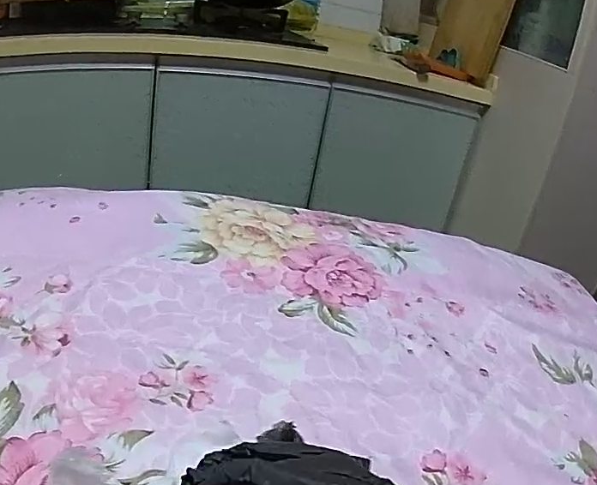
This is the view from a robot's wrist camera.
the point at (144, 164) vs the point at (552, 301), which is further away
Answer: Between the point at (552, 301) and the point at (144, 164), the one that lies farther from the camera is the point at (144, 164).
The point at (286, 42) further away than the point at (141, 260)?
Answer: yes
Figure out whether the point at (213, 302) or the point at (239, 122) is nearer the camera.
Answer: Between the point at (239, 122) and the point at (213, 302), the lens is nearest to the point at (213, 302).
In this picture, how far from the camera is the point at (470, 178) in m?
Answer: Looking through the camera, the point at (470, 178) is about 1.257 meters away.
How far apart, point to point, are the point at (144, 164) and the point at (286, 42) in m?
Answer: The 3D distance between the point at (144, 164) and the point at (286, 42) comes to 0.417 meters.
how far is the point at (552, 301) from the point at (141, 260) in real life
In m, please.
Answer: distance from the point at (141, 260) to the point at (552, 301) is roughly 0.375 meters
